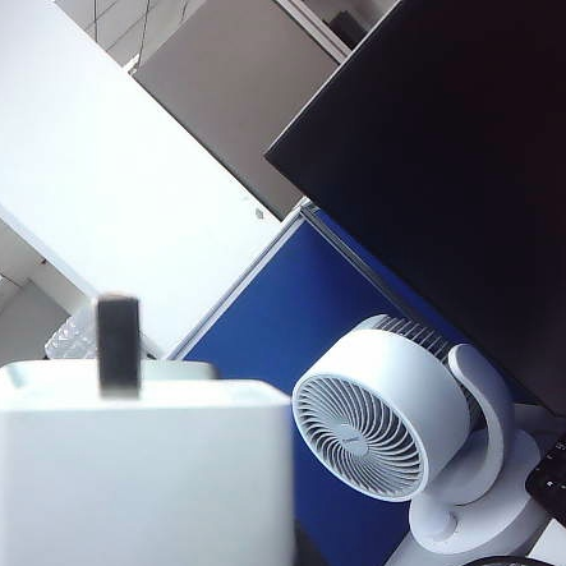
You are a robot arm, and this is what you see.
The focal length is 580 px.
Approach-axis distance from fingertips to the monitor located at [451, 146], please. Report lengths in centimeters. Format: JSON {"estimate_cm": 28.0}
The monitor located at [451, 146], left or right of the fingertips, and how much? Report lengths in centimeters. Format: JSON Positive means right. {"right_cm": 14.7}
